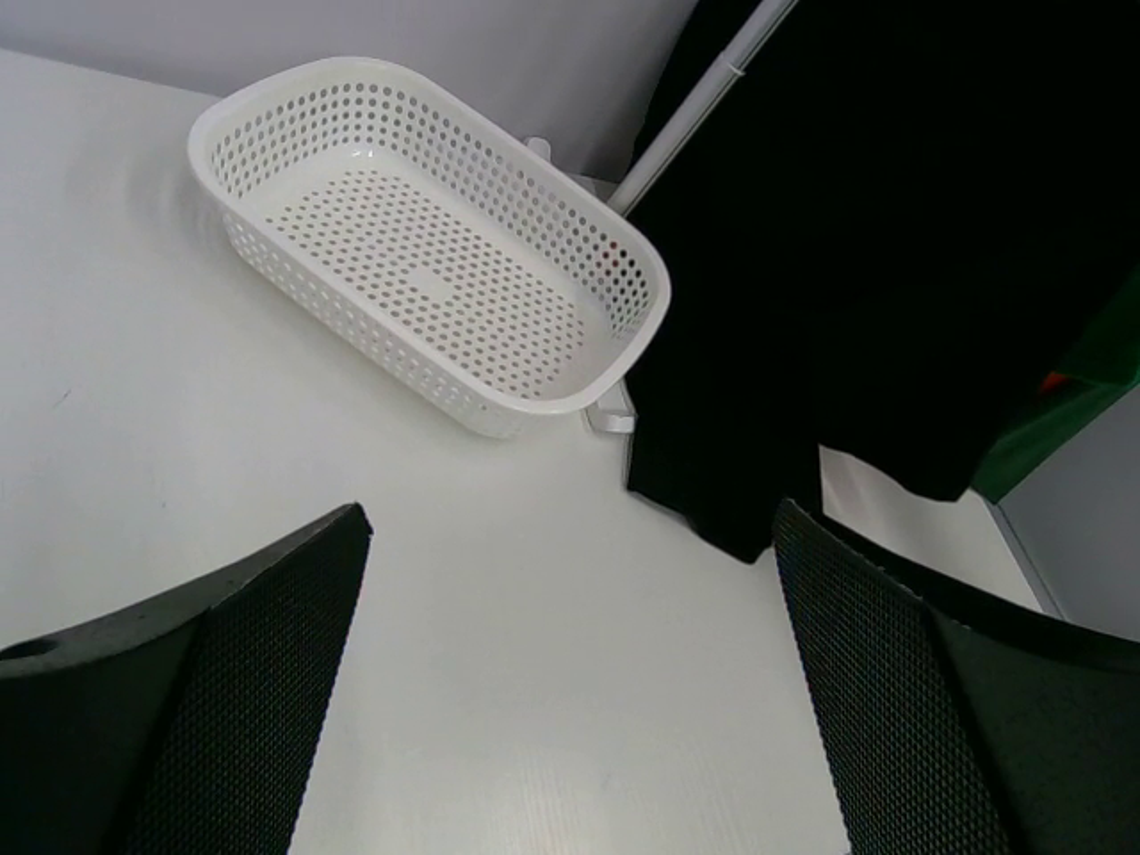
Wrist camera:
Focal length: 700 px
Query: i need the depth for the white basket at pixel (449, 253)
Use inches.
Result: The range from the camera to the white basket at pixel (449, 253) is 24.3 inches.
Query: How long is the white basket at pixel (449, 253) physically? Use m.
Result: The real-world length of the white basket at pixel (449, 253) comes to approximately 0.345 meters.
